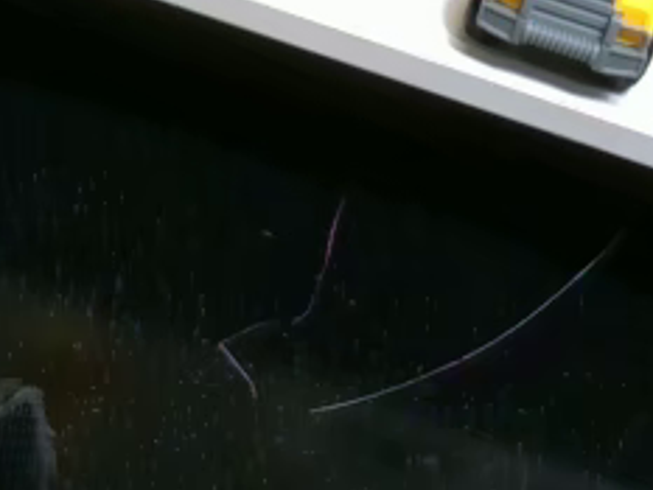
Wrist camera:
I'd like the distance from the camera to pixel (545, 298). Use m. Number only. 0.356
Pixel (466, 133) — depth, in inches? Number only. 17.2
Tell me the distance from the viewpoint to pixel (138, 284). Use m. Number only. 0.322
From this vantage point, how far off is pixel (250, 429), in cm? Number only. 28.5
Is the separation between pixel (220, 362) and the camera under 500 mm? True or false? true
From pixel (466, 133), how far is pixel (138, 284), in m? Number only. 0.188
